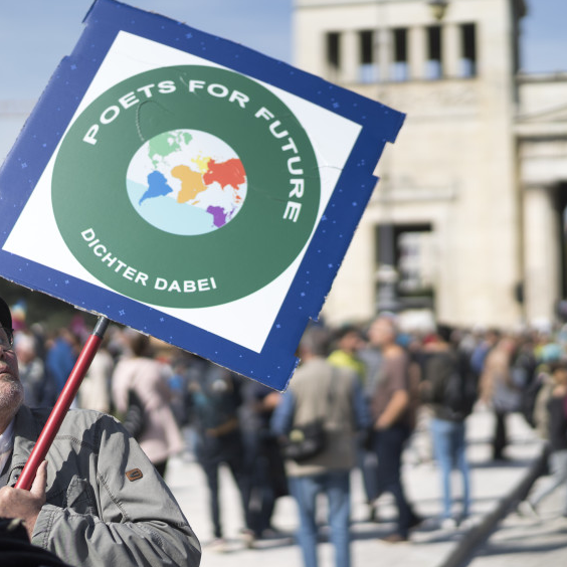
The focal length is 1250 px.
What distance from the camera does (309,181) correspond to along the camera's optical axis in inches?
122

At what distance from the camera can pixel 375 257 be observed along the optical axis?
56.1 meters

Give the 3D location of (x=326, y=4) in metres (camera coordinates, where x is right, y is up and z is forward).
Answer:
(2.00, 13.07, 58.90)

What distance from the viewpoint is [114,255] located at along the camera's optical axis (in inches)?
117

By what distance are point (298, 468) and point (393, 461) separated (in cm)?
217

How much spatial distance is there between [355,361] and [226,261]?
8.50m

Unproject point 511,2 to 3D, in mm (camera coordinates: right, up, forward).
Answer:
(10683, 13182, 58971)

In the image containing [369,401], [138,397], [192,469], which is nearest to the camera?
[138,397]

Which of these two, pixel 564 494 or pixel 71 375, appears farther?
pixel 564 494

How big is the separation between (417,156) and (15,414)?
53350 millimetres

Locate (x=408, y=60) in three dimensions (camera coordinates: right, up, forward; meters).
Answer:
(5.90, 10.50, 59.24)

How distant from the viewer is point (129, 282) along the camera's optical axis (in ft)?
9.67

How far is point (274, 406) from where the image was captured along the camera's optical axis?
994 centimetres

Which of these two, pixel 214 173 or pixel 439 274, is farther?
pixel 439 274

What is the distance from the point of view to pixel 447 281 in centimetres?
5451

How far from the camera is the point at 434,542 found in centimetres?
971

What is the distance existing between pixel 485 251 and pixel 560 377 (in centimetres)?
4395

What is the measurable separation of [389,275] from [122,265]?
3001 centimetres

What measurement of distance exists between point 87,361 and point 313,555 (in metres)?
5.22

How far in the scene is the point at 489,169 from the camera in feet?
184

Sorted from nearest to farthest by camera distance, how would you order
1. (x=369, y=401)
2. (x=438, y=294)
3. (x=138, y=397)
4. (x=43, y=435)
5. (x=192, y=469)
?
(x=43, y=435)
(x=138, y=397)
(x=369, y=401)
(x=192, y=469)
(x=438, y=294)

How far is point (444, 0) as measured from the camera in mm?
20584

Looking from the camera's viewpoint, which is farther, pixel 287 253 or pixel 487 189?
pixel 487 189
